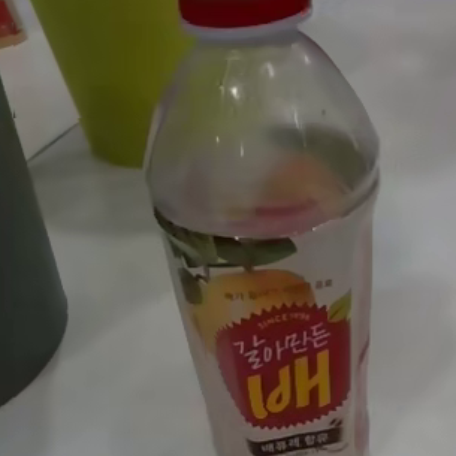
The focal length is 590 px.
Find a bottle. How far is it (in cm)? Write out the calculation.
Pixel: (266, 220)
Endpoints: (150, 196), (376, 196)
Size in the image = 376 - 150 = 226 px
True size ≈ 6.1 cm
Distance from the camera = focal length × true size / size in the image = 590 × 6.1 / 226 = 15.9 cm
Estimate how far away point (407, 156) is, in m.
0.454
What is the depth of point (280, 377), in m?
0.187
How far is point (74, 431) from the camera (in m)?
0.285
